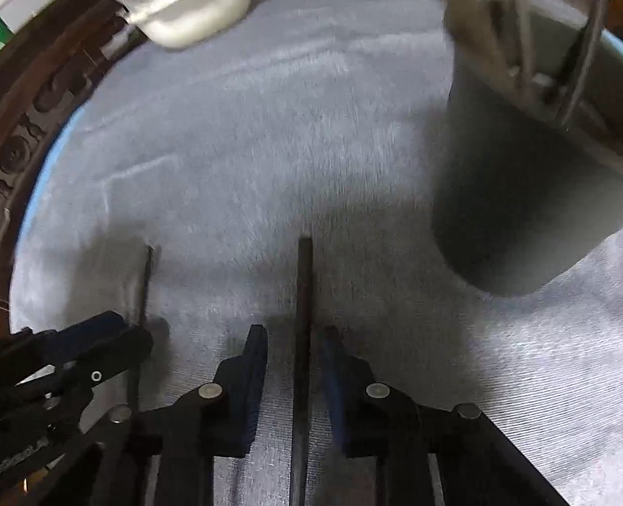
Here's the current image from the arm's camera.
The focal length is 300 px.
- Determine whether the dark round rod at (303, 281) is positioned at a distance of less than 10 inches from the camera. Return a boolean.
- True
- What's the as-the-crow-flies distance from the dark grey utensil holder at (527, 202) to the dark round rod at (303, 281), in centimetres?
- 10.2 centimetres.
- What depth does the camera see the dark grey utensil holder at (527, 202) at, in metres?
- 0.061 metres.
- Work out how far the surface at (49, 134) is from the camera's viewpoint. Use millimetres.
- 310 millimetres.
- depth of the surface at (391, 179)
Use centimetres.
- 15.3 centimetres.
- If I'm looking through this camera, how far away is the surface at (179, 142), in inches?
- 8.4 inches.
